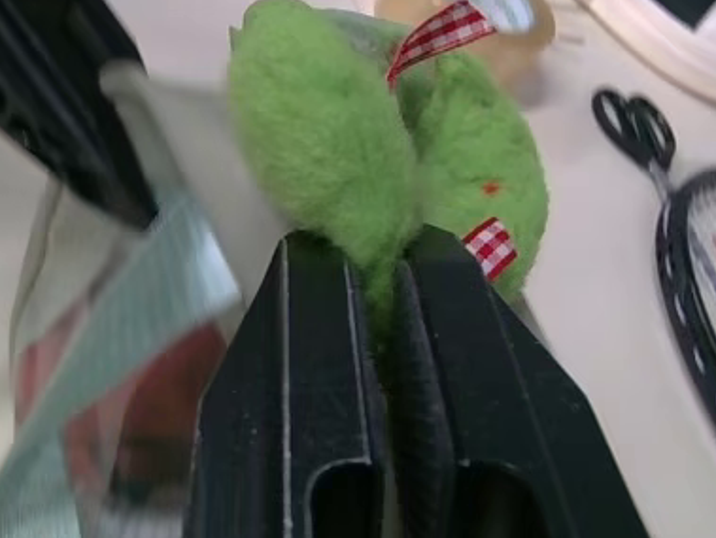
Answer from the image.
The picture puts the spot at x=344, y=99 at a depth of 89 millimeters.
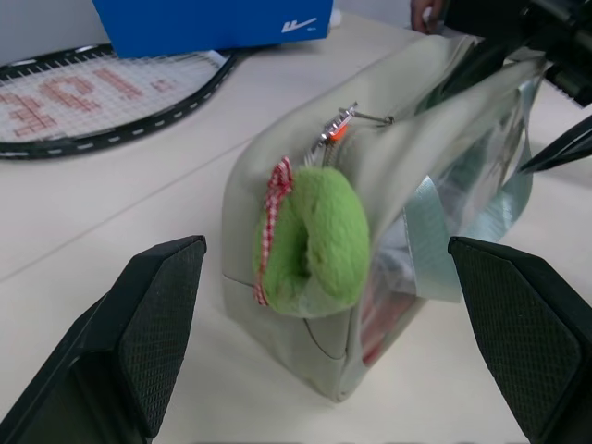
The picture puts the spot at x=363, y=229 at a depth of 114 millimeters.
